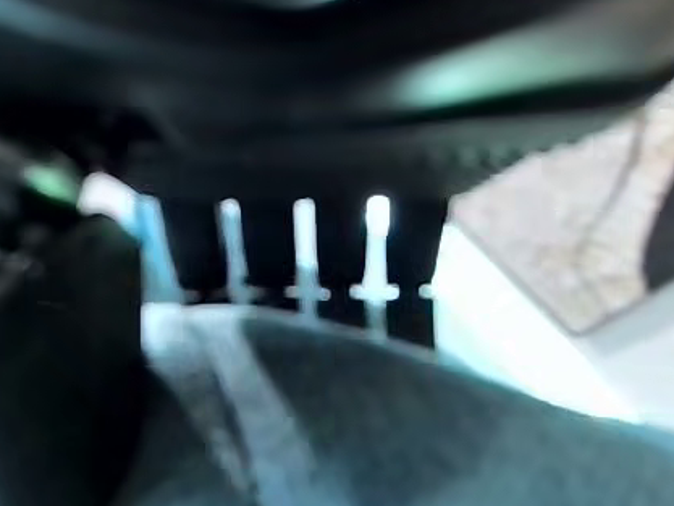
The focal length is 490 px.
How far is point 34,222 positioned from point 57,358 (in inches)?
0.69

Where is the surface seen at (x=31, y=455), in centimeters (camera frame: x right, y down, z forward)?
(-4.1, 2.7, 6.2)

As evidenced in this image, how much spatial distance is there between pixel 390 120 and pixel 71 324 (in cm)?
4.9

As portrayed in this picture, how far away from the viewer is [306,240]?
0.110 m

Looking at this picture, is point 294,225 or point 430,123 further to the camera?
point 294,225

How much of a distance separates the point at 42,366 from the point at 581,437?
0.080m

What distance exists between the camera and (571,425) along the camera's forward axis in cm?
7.8

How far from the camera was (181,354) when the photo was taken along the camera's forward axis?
8.4cm

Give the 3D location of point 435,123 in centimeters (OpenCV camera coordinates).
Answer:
(1.3, -1.7, 6.6)

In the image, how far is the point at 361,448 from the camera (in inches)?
2.96

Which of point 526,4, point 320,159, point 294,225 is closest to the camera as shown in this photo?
point 526,4

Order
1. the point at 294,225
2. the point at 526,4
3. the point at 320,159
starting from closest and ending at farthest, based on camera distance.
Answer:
1. the point at 526,4
2. the point at 320,159
3. the point at 294,225

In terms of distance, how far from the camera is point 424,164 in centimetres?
7.5

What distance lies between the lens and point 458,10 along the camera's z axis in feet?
0.176

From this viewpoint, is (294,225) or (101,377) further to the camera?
(294,225)

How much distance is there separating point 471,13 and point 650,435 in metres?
0.072

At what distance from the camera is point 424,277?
4.51 inches

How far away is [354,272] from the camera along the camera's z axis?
0.116 metres

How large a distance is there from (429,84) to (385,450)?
5.3cm

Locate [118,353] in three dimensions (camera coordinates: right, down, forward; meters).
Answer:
(-0.032, 0.015, 0.070)

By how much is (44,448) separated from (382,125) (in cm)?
6.2

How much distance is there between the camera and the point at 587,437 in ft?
0.250

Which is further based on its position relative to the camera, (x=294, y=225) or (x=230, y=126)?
(x=294, y=225)
